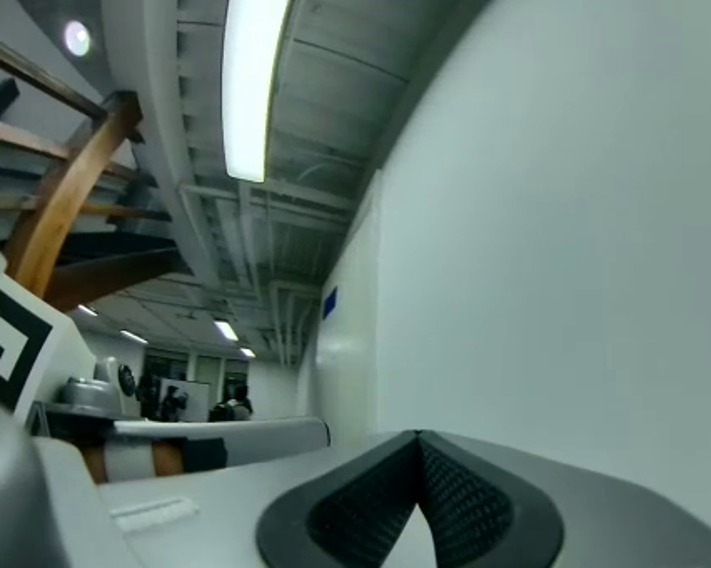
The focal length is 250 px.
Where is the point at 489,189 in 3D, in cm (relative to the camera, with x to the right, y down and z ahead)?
(20.2, -15.4, 34.8)

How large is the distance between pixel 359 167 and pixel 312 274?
113.6 cm

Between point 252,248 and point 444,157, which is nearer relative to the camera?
point 444,157

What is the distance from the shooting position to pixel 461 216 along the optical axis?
1.333 feet

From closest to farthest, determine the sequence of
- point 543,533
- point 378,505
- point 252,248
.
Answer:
point 543,533 < point 378,505 < point 252,248

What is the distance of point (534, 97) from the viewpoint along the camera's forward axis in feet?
0.899

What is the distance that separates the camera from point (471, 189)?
1.291ft

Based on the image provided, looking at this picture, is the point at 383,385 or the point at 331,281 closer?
the point at 383,385

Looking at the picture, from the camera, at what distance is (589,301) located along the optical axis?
0.174m

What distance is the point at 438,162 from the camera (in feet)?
1.739

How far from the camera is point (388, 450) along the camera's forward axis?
0.085 metres

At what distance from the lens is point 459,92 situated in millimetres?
493

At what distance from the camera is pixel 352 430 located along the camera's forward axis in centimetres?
76.1

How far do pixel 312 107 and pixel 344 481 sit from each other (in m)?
1.458

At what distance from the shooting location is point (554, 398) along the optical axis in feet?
0.612

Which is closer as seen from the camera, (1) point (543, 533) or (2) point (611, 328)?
(1) point (543, 533)

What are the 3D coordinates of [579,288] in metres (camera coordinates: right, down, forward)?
(0.219, -0.001, 0.187)

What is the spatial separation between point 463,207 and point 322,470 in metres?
0.437

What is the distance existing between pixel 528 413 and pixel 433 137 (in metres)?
0.635

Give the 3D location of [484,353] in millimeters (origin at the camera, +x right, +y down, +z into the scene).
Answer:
(171, 93, 299)

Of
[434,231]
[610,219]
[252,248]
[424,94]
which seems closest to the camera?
[610,219]

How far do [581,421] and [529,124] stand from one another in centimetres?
39.6

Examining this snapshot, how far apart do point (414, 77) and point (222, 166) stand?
4.082 ft
